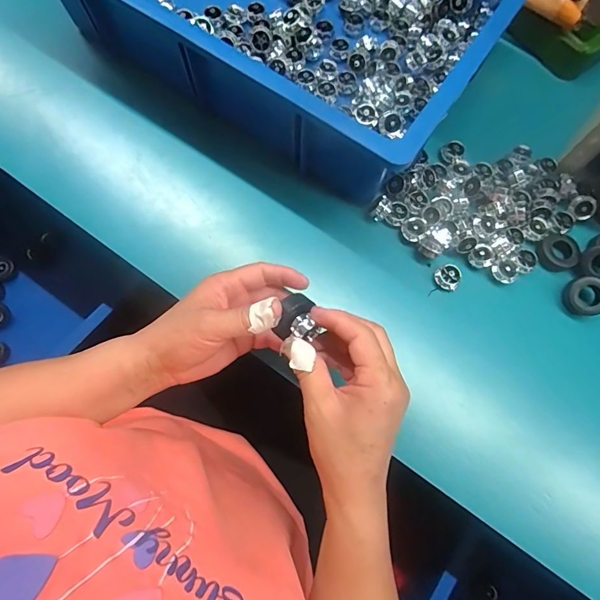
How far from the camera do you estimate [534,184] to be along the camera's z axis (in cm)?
43.7

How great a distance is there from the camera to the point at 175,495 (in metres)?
0.273

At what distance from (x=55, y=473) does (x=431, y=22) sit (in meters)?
0.577

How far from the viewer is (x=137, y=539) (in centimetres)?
21.5

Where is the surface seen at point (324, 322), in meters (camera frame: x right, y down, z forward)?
(0.018, 0.016, 0.294)

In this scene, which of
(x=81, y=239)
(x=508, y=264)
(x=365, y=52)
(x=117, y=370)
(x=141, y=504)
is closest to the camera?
(x=141, y=504)

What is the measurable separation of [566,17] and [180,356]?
565 mm

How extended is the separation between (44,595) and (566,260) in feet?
1.584

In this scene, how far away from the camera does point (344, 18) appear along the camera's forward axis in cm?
48.2

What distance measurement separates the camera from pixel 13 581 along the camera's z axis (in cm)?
17.0

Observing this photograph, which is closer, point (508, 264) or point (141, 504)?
point (141, 504)

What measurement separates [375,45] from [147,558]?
20.43 inches

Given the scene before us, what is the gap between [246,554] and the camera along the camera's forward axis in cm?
25.9

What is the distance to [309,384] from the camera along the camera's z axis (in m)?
0.283

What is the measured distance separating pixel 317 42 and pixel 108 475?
1.522 ft

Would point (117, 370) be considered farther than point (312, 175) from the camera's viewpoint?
No

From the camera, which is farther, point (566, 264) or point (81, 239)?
point (81, 239)

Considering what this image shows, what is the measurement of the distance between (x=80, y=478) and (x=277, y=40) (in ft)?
1.508

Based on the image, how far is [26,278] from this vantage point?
2.197ft

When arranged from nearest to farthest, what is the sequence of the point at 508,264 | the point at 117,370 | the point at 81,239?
the point at 117,370 < the point at 508,264 < the point at 81,239

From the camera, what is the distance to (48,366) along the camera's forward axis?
31.9 centimetres

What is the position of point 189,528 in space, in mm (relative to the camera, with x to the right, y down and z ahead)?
(-69, 143, 249)

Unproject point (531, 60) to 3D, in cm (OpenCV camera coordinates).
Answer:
(29.1, -30.0, 50.4)
